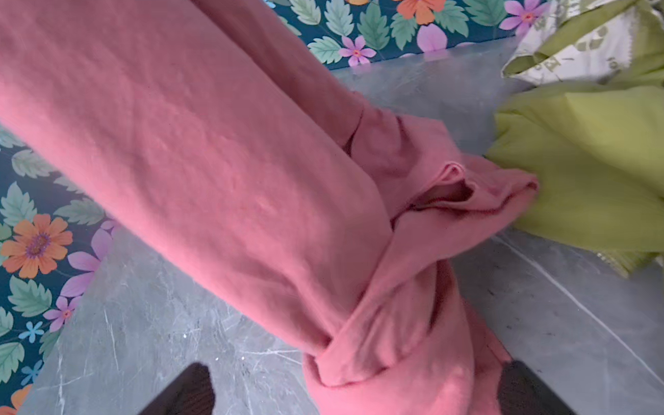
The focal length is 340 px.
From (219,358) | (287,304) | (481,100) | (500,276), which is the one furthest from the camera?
(219,358)

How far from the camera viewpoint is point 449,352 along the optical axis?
179 mm

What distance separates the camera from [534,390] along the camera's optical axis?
77 mm

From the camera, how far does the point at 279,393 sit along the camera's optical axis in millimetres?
363

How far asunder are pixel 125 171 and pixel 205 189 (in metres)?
0.026

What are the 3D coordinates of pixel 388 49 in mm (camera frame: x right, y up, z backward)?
(89, 228, -508)

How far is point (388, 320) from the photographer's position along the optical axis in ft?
0.532

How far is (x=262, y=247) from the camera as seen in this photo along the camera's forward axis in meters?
0.143

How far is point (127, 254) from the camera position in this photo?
62.6cm

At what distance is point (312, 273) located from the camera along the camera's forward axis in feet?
0.487

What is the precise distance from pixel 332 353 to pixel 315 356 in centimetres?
1.2

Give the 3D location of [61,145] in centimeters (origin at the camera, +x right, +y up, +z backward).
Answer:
(-8.7, 1.9, -11.5)

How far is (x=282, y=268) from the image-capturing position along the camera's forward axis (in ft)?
0.483

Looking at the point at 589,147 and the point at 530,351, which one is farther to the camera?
the point at 530,351

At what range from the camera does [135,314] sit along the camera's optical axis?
1.763ft

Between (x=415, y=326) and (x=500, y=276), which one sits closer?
(x=415, y=326)

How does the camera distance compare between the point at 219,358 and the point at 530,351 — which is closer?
the point at 530,351

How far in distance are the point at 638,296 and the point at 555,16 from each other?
0.835ft

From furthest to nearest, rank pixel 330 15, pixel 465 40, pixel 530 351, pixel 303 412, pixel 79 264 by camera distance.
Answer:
1. pixel 79 264
2. pixel 330 15
3. pixel 465 40
4. pixel 303 412
5. pixel 530 351

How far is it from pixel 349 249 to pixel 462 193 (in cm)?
8.5

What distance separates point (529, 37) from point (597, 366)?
30.2 centimetres

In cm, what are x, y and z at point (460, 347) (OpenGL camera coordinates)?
(6.9, -7.0, -18.6)

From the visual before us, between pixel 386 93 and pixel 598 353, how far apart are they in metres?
0.355
